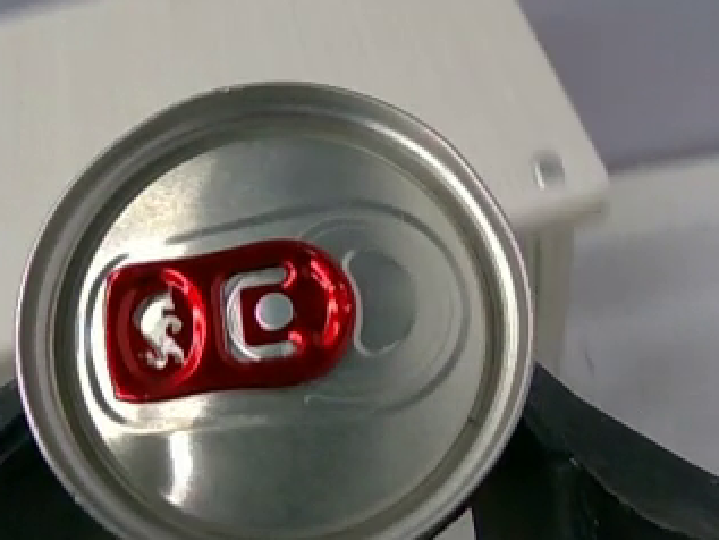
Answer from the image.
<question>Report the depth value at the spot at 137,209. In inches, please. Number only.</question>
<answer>3.9</answer>
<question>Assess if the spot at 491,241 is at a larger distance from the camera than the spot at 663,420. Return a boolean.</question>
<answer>false</answer>
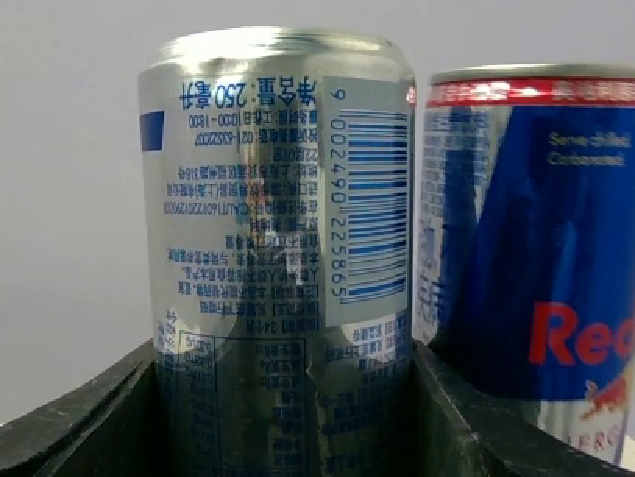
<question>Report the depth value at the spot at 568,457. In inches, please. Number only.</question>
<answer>3.0</answer>
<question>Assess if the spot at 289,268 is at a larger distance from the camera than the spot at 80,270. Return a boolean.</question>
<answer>false</answer>
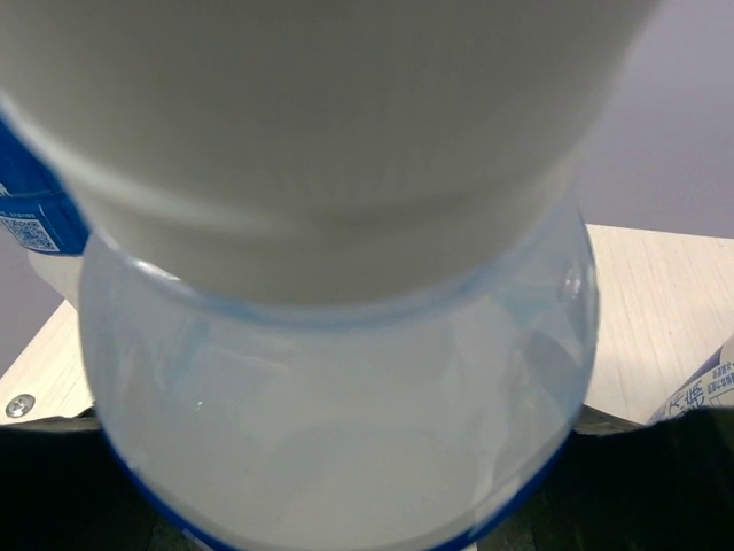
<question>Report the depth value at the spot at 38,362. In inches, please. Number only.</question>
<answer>8.9</answer>
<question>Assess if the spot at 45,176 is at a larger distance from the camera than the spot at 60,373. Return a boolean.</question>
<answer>false</answer>
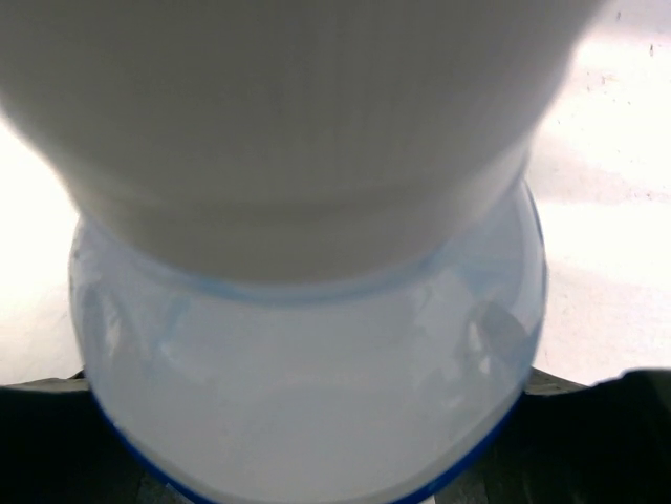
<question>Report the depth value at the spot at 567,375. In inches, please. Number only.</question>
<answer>8.4</answer>
